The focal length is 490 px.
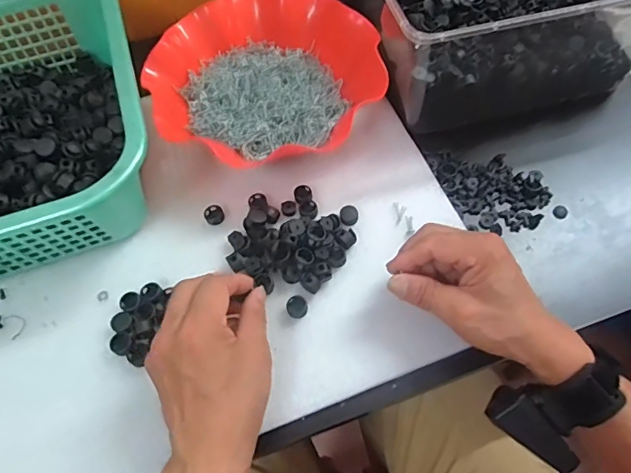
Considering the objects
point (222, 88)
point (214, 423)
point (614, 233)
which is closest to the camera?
point (214, 423)

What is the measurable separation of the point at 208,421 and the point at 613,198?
41.6 cm

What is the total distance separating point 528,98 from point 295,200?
0.907ft

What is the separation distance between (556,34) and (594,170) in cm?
17.6

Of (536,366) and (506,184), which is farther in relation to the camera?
(506,184)

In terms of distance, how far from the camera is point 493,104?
1.608 ft

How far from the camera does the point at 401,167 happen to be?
47.2cm

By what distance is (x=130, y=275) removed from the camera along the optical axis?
17.36 inches

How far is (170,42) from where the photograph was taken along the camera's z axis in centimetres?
50.0

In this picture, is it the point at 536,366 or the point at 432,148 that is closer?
the point at 536,366

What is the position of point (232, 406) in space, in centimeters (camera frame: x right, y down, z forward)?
(-5.3, 10.8, 32.2)

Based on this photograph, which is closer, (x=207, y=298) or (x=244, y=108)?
(x=207, y=298)

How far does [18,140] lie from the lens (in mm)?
447

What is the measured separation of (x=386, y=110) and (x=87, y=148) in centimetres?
29.2

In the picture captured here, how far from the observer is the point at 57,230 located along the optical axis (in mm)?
396

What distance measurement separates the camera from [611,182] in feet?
1.531

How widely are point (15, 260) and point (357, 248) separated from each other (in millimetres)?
282

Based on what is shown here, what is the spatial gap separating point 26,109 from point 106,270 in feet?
0.640

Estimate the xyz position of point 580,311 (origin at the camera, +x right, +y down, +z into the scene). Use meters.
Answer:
(0.227, 0.064, 0.406)

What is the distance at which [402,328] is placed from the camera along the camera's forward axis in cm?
39.6

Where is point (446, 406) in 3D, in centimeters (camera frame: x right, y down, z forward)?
(13.5, 17.3, 49.8)

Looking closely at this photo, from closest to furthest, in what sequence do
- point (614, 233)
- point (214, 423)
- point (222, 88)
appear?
1. point (214, 423)
2. point (614, 233)
3. point (222, 88)

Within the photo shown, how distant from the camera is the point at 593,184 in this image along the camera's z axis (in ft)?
1.517
